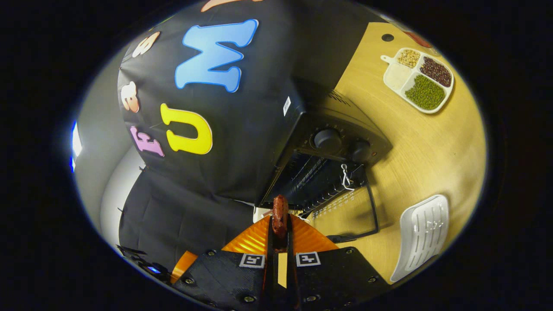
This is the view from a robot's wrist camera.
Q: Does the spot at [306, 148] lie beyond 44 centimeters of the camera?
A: no
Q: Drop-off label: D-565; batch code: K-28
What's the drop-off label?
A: D-565
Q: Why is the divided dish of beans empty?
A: The divided dish isn't empty; it has beans or grains in its compartments.
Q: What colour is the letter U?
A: Yellow
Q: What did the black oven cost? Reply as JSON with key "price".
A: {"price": "can't tell from the photo"}
